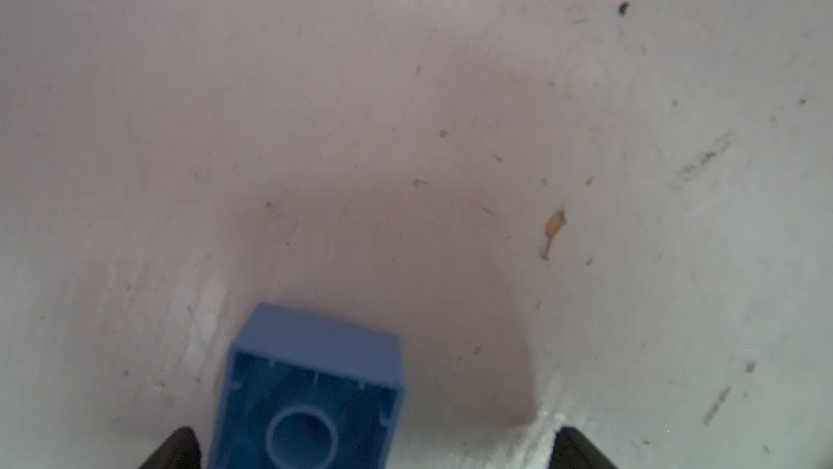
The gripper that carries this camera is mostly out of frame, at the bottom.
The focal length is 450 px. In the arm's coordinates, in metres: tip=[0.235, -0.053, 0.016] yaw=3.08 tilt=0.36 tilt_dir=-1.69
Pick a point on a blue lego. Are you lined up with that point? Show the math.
Blue lego: pixel (311, 397)
Spot straight below the gripper: (372, 461)
Offset right in the picture ≈ -0.011 m
Offset up in the picture ≈ 0.019 m
Picture right, in the arm's axes = (cos(yaw), sin(yaw)) = (cos(3.08), sin(3.08)) = (-0.998, 0.062)
Picture up, in the arm's axes = (-sin(yaw), cos(yaw)) = (-0.062, -0.998)
Move = offset right × picture right + offset up × picture up = -0.011 × (-0.998, 0.062) + 0.019 × (-0.062, -0.998) = (0.010, -0.020) m
Target = tip + move = (0.235, -0.053) + (0.010, -0.020) = (0.245, -0.073) m
Length of the move = √(0.010² + (-0.020)²) = 0.022 m
Lined up (within 0.02 m)? 0.022 ≥ 0.02, so no
